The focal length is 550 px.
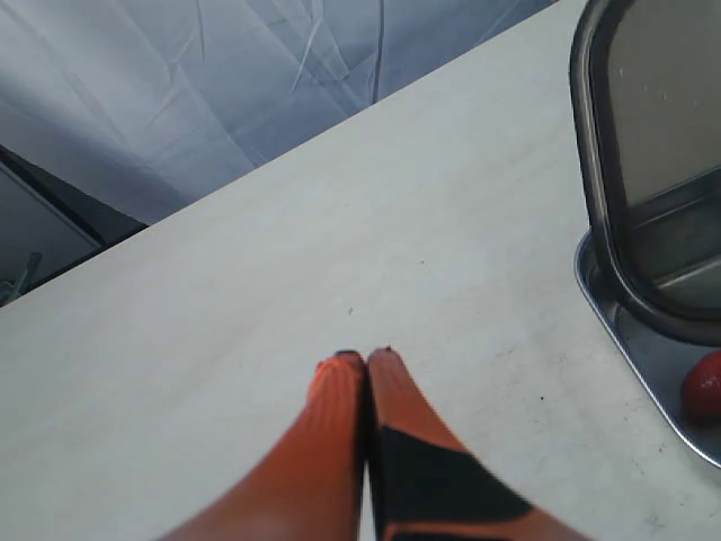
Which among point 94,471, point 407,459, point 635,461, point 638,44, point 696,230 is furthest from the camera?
point 94,471

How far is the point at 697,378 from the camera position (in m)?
0.27

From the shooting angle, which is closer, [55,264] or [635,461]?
[635,461]

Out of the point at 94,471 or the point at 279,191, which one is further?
the point at 279,191

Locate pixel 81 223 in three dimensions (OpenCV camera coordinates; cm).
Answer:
(-53.2, -4.4, 107.3)

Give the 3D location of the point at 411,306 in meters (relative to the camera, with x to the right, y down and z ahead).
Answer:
(0.038, 0.043, 0.401)

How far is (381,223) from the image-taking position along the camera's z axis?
0.47m

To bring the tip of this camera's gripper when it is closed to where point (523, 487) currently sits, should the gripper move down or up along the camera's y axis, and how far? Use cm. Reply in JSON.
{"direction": "down", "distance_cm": 9.5}

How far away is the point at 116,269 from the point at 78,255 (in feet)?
1.95

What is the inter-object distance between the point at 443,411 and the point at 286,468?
283mm

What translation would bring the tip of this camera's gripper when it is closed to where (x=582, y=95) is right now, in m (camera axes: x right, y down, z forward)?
(0.100, -0.101, 0.134)

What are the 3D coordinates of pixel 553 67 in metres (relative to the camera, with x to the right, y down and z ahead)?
(0.177, -0.163, 0.507)

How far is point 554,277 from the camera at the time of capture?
1.205 feet

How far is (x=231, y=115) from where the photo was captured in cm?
65.2

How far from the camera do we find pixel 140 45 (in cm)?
57.6

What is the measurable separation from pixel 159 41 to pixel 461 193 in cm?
35.8

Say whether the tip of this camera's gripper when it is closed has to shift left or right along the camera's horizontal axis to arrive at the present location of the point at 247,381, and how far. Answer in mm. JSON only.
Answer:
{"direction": "left", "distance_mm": 86}

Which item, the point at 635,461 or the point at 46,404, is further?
the point at 46,404

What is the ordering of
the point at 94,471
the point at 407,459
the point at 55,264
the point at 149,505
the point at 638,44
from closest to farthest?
the point at 407,459, the point at 638,44, the point at 149,505, the point at 94,471, the point at 55,264

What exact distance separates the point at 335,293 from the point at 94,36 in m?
0.37

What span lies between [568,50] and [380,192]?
21.8cm

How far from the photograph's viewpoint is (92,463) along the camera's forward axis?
432mm

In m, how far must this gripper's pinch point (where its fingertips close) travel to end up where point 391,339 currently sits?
0.27

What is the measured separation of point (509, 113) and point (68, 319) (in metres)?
0.48

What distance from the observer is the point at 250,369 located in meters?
0.43

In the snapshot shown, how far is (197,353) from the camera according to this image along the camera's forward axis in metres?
0.46

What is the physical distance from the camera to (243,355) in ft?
1.44
